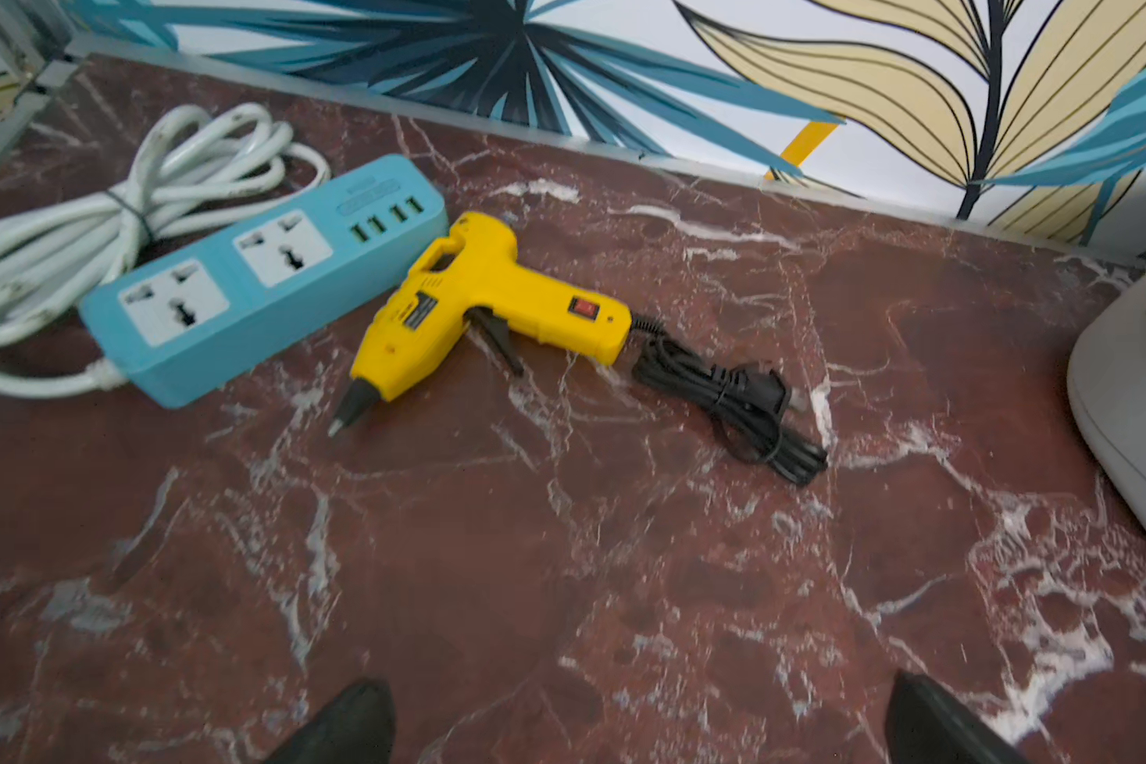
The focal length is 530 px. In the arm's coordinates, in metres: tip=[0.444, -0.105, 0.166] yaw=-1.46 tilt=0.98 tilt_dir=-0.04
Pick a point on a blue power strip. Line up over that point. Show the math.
Blue power strip: at (255, 275)
Where the gripper would land: (564, 701)
Gap right in the image ≈ -0.157 m
Gap up in the image ≈ 0.165 m
Image right, in the arm's axes = (cos(yaw), sin(yaw)) = (cos(-1.46), sin(-1.46)) = (0.111, -0.994)
Image up, in the arm's axes = (-sin(yaw), cos(yaw)) = (0.994, 0.111)
Move = gap right * image right + gap up * image up = -0.157 * (0.111, -0.994) + 0.165 * (0.994, 0.111) = (0.147, 0.174) m
New position = tip + move = (0.444, -0.105) + (0.147, 0.174) = (0.591, 0.069) m
Length of the move = sqrt(0.147^2 + 0.174^2) = 0.228 m
Lined up already (within 0.02 m)? 0.228 >= 0.02, so no
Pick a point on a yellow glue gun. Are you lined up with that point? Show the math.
Yellow glue gun: at (490, 292)
Where the gripper would land: (564, 701)
Gap right in the image ≈ -0.052 m
Gap up in the image ≈ 0.175 m
Image right, in the arm's axes = (cos(yaw), sin(yaw)) = (cos(-1.46), sin(-1.46)) = (0.111, -0.994)
Image up, in the arm's axes = (-sin(yaw), cos(yaw)) = (0.994, 0.111)
Move = gap right * image right + gap up * image up = -0.052 * (0.111, -0.994) + 0.175 * (0.994, 0.111) = (0.168, 0.071) m
New position = tip + move = (0.444, -0.105) + (0.168, 0.071) = (0.612, -0.034) m
Length of the move = sqrt(0.168^2 + 0.071^2) = 0.182 m
Lined up (within 0.02 m)? 0.182 >= 0.02, so no
